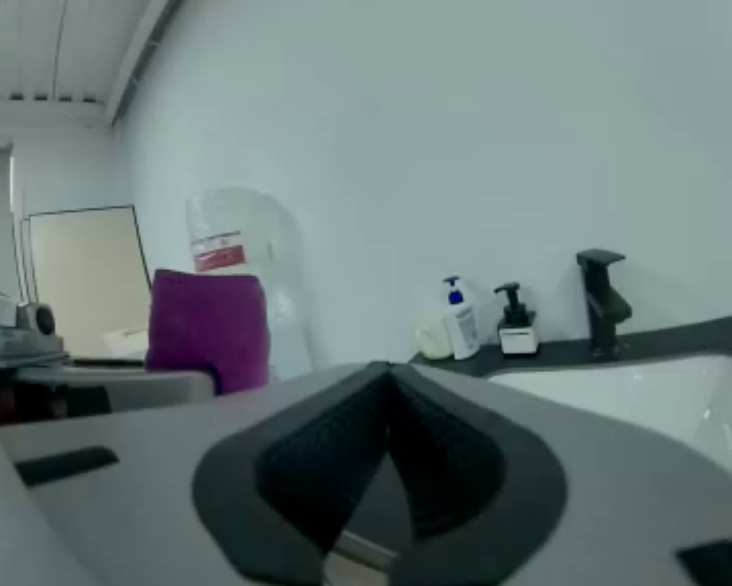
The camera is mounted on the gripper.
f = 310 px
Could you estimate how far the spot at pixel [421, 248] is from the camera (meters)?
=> The camera is 0.719 meters from the spot at pixel [421, 248].
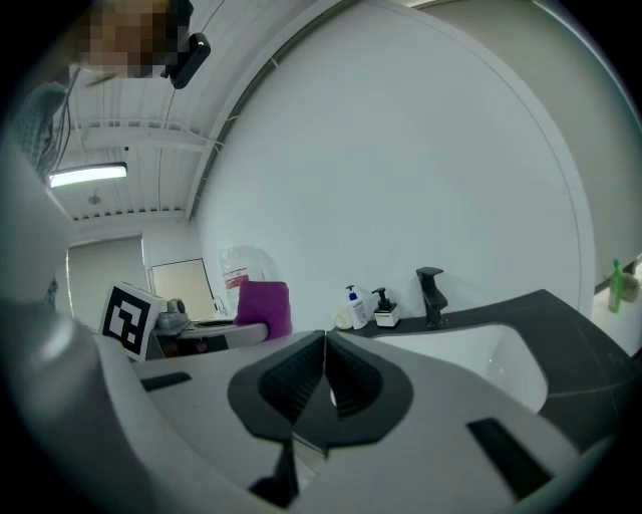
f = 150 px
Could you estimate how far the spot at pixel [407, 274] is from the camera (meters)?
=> The camera is 0.498 meters from the spot at pixel [407, 274].
